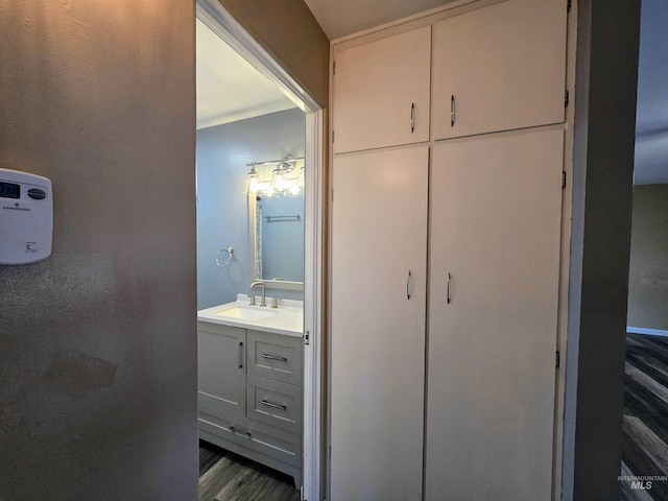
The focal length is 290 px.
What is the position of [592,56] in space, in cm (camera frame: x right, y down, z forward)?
(86, -65, 96)

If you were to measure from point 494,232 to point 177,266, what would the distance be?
3.82ft

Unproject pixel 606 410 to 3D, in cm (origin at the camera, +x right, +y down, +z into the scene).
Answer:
(94, 55, 99)

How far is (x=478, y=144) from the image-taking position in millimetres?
1215

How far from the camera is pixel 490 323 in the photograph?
1212mm

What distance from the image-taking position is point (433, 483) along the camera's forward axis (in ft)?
4.29

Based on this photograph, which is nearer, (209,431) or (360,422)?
(360,422)

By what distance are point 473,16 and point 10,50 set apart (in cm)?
150

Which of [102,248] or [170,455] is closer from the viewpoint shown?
[102,248]

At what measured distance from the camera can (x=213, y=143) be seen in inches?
100

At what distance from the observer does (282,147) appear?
2.24 m

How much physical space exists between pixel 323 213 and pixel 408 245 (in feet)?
1.54

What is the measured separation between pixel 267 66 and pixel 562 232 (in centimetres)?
129

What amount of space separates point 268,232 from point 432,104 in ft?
5.01

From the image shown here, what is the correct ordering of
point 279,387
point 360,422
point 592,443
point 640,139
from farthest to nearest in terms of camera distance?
1. point 640,139
2. point 279,387
3. point 360,422
4. point 592,443

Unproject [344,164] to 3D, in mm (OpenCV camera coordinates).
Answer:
(56, -441, 1471)

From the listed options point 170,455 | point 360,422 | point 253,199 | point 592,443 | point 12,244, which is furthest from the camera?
point 253,199

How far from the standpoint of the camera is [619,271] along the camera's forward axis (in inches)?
38.3

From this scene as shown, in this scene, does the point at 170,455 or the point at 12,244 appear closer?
the point at 12,244

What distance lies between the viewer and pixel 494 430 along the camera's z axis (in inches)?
47.8

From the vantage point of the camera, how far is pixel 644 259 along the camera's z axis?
5.05 metres

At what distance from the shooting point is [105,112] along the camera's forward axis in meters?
0.54

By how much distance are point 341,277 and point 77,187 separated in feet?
3.72
